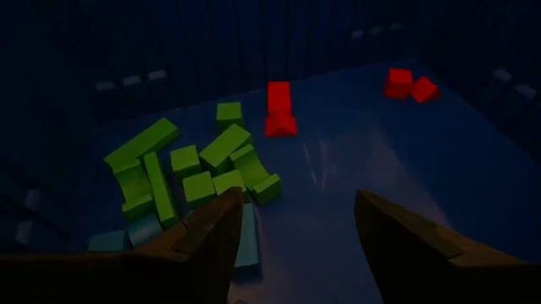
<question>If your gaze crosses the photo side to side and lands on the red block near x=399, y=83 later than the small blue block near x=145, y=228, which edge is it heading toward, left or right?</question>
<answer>right</answer>
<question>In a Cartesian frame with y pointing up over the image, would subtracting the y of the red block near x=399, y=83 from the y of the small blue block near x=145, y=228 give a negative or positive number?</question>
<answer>negative</answer>
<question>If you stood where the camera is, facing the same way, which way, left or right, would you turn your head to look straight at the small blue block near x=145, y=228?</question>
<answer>left</answer>
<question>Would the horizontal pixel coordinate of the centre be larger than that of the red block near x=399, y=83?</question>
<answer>no</answer>
